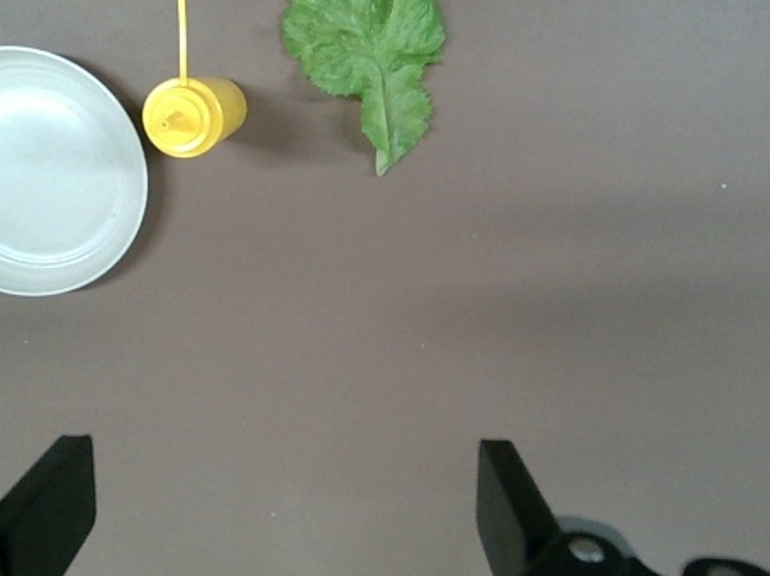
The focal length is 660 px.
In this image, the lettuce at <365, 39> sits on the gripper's right.
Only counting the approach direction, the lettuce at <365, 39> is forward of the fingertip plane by 14.2 in.
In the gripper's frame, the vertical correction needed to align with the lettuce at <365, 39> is 6.1 in up.
